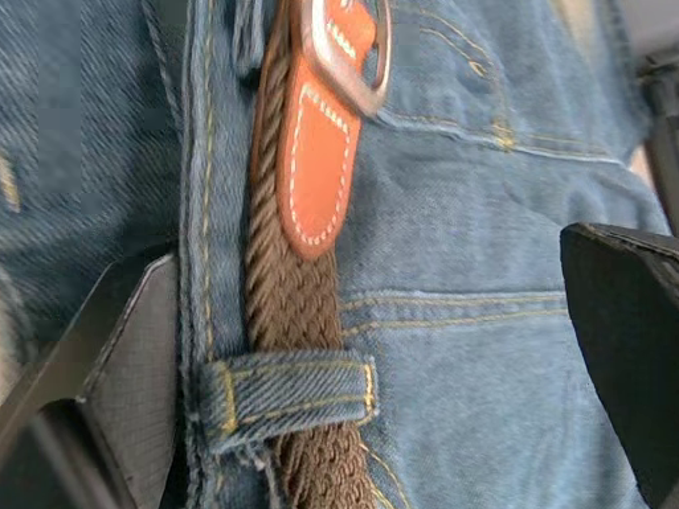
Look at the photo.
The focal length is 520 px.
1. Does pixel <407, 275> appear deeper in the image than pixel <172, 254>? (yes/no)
Yes.
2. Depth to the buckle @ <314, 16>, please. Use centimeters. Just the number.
9.2
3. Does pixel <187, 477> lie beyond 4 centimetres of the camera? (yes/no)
Yes.
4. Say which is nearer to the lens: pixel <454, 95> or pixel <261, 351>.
pixel <261, 351>
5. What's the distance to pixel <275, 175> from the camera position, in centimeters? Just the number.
9.3
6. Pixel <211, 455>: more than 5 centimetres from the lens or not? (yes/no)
Yes.
